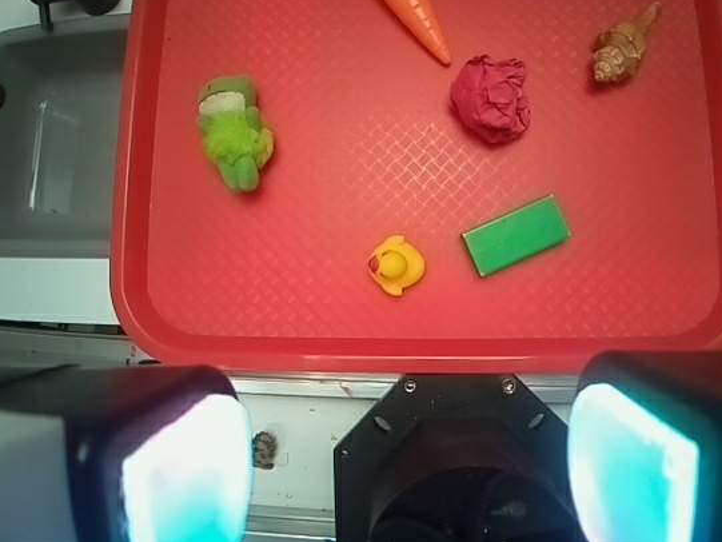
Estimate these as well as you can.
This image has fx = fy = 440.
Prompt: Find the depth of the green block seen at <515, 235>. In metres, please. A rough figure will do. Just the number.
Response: 0.28

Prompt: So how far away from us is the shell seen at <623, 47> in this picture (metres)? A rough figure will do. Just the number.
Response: 0.27

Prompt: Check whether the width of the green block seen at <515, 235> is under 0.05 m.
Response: yep

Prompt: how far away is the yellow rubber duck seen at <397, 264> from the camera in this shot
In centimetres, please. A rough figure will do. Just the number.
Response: 28

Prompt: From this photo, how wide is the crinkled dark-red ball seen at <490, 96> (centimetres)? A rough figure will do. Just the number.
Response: 5

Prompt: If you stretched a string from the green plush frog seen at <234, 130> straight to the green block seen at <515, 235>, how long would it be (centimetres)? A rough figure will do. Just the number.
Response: 19

